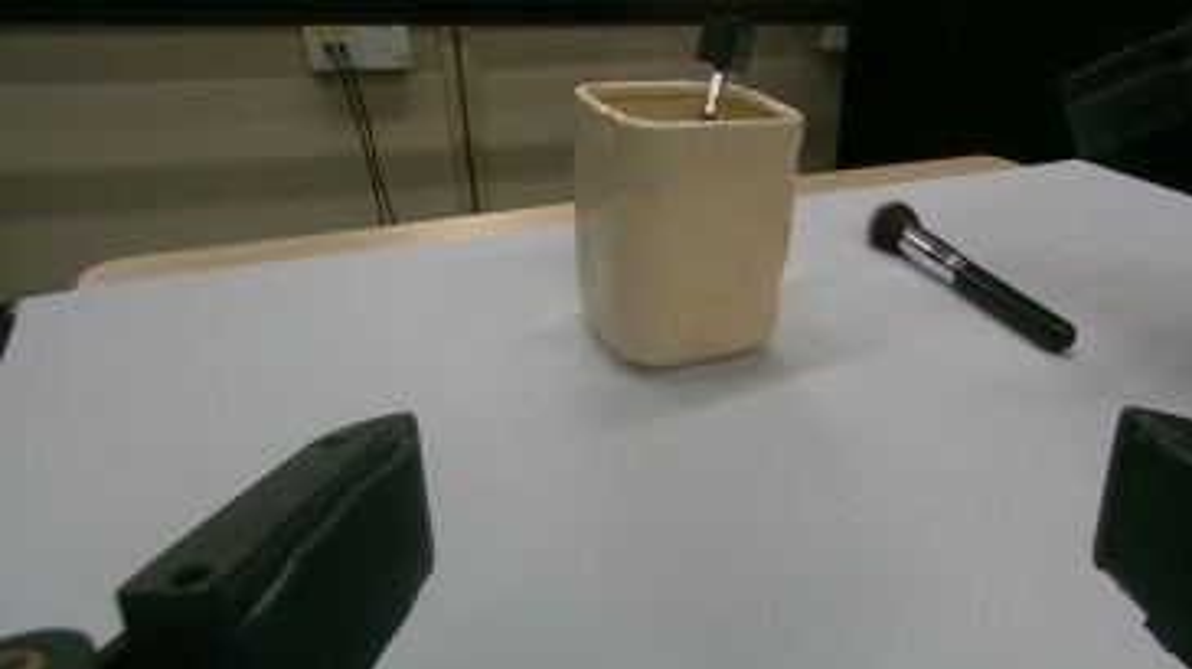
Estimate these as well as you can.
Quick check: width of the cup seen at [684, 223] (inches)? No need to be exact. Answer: 4 inches
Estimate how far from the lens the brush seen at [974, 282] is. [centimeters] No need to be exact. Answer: 40 centimeters
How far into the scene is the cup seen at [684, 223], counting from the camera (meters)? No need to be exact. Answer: 0.28 meters
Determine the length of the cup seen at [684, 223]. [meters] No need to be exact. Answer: 0.13 meters
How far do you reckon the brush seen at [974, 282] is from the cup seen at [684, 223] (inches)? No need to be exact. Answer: 8 inches
